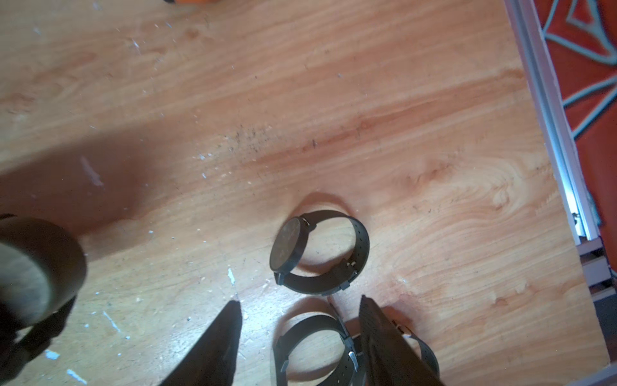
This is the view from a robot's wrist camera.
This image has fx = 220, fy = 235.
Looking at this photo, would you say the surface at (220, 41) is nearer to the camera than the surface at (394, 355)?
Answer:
nope
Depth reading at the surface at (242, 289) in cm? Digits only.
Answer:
18.2
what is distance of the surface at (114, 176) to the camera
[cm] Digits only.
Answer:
17.9
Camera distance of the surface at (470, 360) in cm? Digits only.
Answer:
18.9
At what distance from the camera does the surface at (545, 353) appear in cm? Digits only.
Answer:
19.2
